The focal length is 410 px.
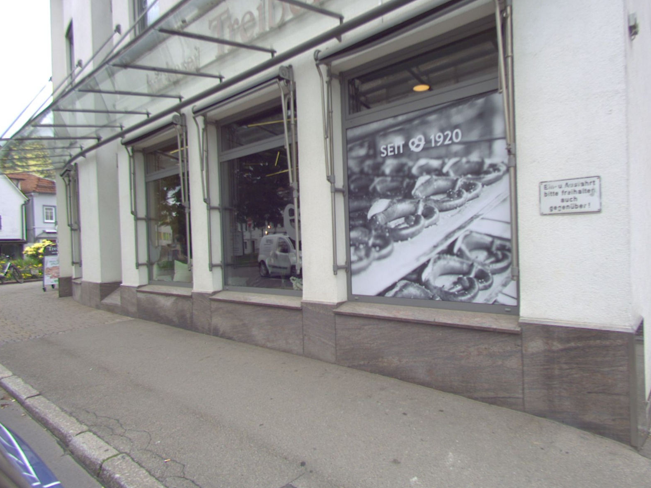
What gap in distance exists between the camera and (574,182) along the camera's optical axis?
278cm

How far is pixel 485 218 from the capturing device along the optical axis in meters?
3.40

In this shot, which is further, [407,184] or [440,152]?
[407,184]

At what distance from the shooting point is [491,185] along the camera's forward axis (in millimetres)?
3332

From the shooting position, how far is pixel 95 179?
870 cm

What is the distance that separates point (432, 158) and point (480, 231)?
2.58ft

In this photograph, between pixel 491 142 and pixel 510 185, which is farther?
pixel 491 142

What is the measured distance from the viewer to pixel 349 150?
4363 millimetres

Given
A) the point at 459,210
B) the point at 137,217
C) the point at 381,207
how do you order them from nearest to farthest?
the point at 459,210 < the point at 381,207 < the point at 137,217

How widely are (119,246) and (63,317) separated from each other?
1.69 m

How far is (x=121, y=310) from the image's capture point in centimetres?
780

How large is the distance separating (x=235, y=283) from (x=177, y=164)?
220cm

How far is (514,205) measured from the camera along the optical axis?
2982 mm

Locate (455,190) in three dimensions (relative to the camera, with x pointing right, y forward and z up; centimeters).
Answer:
(113, 353, 45)

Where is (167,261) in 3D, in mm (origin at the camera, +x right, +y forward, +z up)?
(-2654, 7115, -295)

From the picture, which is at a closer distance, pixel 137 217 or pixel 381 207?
pixel 381 207

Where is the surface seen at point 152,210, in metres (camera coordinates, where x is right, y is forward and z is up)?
(-3.17, 7.73, 0.60)

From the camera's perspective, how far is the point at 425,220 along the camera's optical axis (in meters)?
3.75

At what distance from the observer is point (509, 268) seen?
10.6 ft

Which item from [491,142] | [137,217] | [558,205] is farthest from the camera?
[137,217]

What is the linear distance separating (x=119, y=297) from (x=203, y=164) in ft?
13.8

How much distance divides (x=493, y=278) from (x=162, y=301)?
530cm

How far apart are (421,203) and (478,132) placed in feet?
2.54
